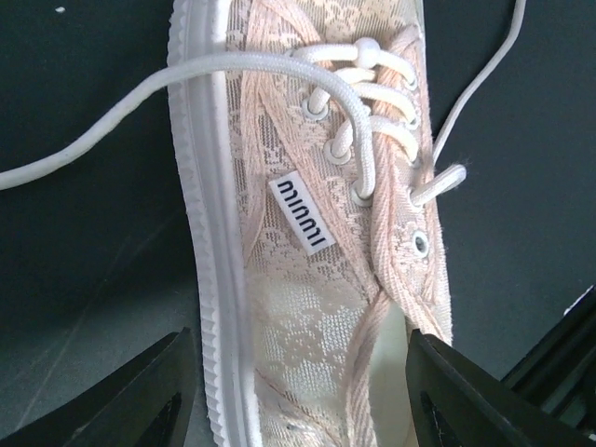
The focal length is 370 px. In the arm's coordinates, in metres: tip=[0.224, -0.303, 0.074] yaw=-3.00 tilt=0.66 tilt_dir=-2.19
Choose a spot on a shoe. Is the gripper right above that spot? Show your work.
Shoe: pixel (308, 306)
Going straight down, the gripper lands at: (281, 340)
Gap right in the picture ≈ 0.007 m
Gap up in the picture ≈ 0.010 m
Picture right, in the arm's axes = (cos(yaw), sin(yaw)) = (cos(-3.00), sin(-3.00)) = (-0.990, -0.141)
Picture up, in the arm's axes = (-sin(yaw), cos(yaw)) = (0.141, -0.990)
Move = gap right * picture right + gap up * picture up = 0.007 * (-0.990, -0.141) + 0.010 * (0.141, -0.990) = (-0.006, -0.011) m
Goal = tip + move = (0.224, -0.303) + (-0.006, -0.011) = (0.218, -0.314) m
Distance to move = sqrt((-0.006)^2 + (-0.011)^2) = 0.013 m
Lined up (within 0.02 m)? 0.013 < 0.02, so yes
